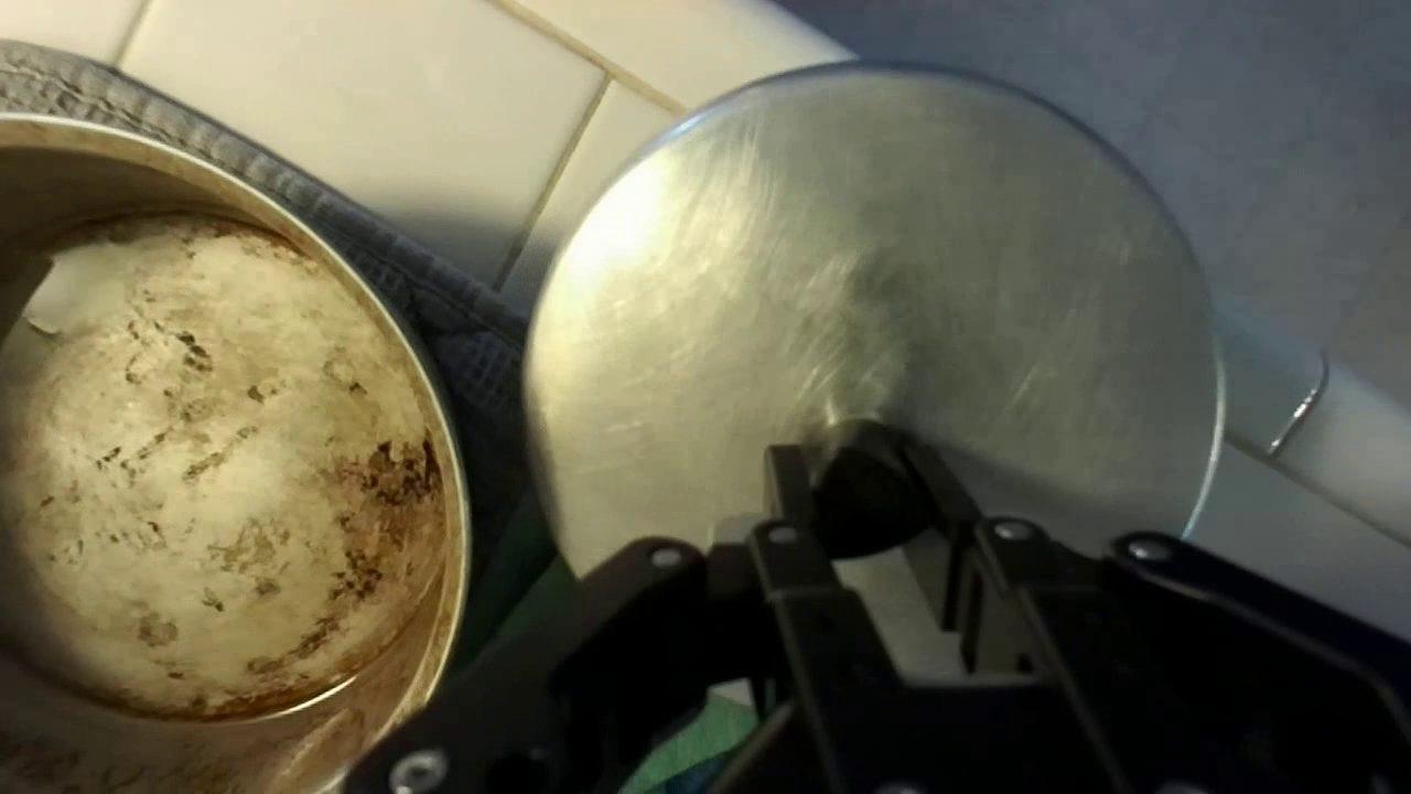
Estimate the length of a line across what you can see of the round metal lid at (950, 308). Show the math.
Physical size ≈ 13.6 cm
Endpoints: (533, 324), (1210, 299)
Size in pixels = √((1210 - 533)² + (324 - 299)²) = 677 px
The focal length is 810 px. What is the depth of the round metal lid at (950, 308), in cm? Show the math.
Depth = focal length × physical size / size in pixels = 810 × 13.6 / 677 = 16.3 cm
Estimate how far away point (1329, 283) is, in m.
1.17
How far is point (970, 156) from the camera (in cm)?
15.4
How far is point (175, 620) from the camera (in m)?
0.22
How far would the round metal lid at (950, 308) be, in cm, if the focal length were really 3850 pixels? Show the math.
Depth = focal length × physical size / size in pixels = 3850 × 13.6 / 677 = 77.3 cm
